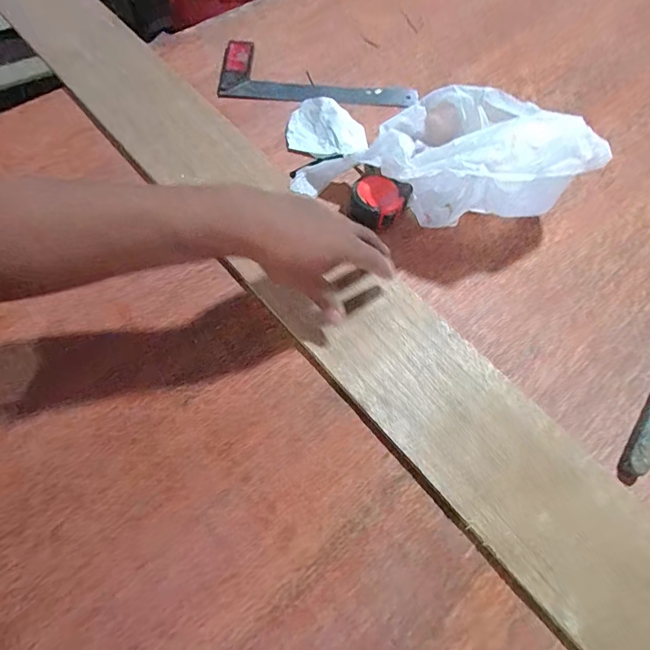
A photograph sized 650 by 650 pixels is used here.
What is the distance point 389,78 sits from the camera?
2.255 ft

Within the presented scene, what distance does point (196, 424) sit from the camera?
41.4cm

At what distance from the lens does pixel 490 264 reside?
0.521 meters

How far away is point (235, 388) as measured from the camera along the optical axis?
1.416 feet

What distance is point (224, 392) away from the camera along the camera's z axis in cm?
43.0

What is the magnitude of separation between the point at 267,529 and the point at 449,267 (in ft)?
1.167

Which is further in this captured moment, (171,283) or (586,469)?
(171,283)

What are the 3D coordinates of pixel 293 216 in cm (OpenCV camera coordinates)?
(-2.7, -9.4, 36.4)

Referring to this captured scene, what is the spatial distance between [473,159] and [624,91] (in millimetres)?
484

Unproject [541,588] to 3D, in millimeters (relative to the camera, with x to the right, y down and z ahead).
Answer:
(187, 228, 361)

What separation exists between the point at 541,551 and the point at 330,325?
0.943 feet

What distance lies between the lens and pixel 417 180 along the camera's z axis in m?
0.495

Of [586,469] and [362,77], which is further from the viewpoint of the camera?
[362,77]

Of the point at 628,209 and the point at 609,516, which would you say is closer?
the point at 609,516

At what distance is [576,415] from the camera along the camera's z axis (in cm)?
44.0

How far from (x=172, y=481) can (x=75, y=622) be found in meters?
0.125

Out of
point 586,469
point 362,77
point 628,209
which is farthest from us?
point 362,77

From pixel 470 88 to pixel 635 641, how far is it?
2.007ft

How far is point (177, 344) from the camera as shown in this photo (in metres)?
0.454

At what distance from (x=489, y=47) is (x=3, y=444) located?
2.970 feet

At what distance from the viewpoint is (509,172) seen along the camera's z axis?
430 mm

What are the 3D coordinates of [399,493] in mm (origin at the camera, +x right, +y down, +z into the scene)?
(70, 159, 395)

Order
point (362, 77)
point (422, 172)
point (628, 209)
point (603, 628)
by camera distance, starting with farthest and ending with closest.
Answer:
1. point (362, 77)
2. point (628, 209)
3. point (422, 172)
4. point (603, 628)
